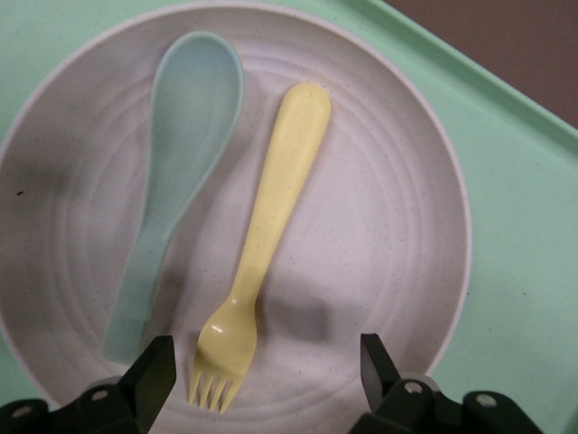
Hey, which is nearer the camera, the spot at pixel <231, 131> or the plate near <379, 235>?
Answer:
The spot at pixel <231, 131>, it seems.
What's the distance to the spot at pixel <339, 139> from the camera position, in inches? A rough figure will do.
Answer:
It's 6 in away.
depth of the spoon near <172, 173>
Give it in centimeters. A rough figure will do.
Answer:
Somewhere near 15 cm.
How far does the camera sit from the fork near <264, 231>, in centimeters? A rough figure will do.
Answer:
I'd estimate 16 cm.
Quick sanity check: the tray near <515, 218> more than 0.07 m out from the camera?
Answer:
Yes
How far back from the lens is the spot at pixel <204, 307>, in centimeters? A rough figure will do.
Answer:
About 16 cm from the camera.
